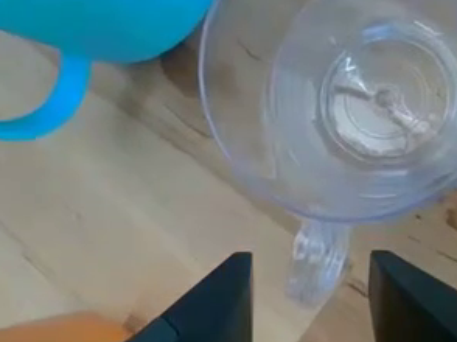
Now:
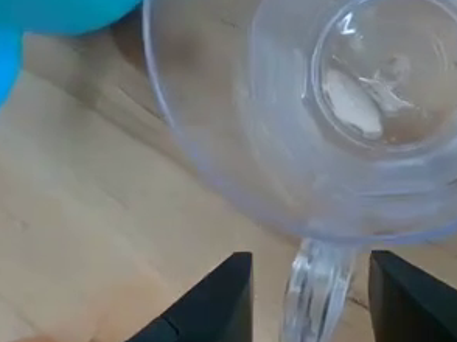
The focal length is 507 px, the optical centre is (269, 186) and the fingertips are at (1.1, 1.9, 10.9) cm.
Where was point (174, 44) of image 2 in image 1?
[212, 71]
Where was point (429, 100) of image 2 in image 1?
[416, 122]
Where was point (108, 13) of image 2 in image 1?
[158, 46]
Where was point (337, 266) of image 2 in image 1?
[330, 240]
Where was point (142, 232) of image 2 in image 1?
[176, 225]
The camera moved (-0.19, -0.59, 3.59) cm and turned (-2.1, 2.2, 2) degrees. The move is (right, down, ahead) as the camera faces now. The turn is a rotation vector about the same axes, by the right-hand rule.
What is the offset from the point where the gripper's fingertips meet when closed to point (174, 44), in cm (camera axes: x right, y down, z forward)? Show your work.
Match in image 1: (212, 71)
Lens distortion: small, but there's too little parallax to triangulate reliably
Estimated depth ≈ 17.0 cm
Right of the camera = (x − centre x) × depth / focal length = (174 − 269) × 17.0 / 507 = -3.2 cm
Down from the camera = (y − centre y) × depth / focal length = (44 − 186) × 17.0 / 507 = -4.8 cm
From the fingertips = (right, down, depth) − fingertips = (-3.2, -4.8, 17.0) − (1.1, 1.9, 10.9) = (-4.3, -6.7, 6.1) cm
Would closing now pinch that exact spot? no
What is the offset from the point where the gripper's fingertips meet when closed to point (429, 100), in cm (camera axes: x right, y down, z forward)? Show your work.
Match in image 1: (416, 122)
Lens distortion: small
Corrected for the turn = (416, 122) rotated by (2.1, -2.2, -2) degrees = (393, 99)
Shift in x = 393 − 429 = -36 px
Pixels from centre = 393 − 269 = 124 px
Depth = (focal length × move right − pixels from centre × move ahead) / shift = (507 × (-0.19) − 124 × 3.59) / (-36) = (-96.33 − 445.16) / (-36) = -541.49 / (-36) = 15.0 cm
Right of the camera = (x − centre x) × depth / focal length = (429 − 269) × 15.0 / 507 = 4.7 cm
Down from the camera = (y − centre y) × depth / focal length = (100 − 186) × 15.0 / 507 = -2.5 cm
From the fingertips = (right, down, depth) − fingertips = (4.7, -2.5, 15.0) − (1.1, 1.9, 10.9) = (3.6, -4.4, 4.1) cm
Would closing now pinch that exact spot? no
